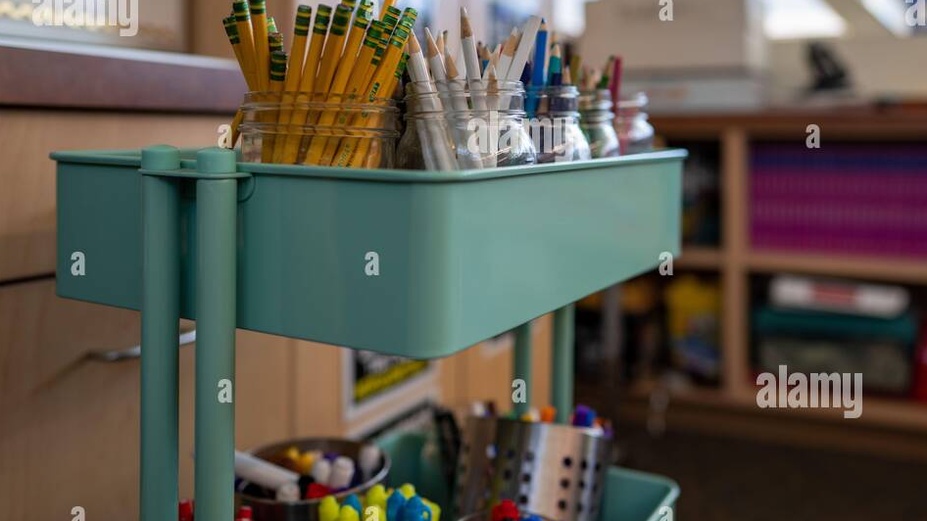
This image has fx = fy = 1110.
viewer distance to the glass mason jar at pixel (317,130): 74 cm
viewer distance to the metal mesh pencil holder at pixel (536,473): 99 cm
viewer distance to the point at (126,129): 108 cm
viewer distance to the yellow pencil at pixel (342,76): 74 cm
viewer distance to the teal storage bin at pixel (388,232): 64 cm
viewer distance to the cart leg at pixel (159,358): 74 cm
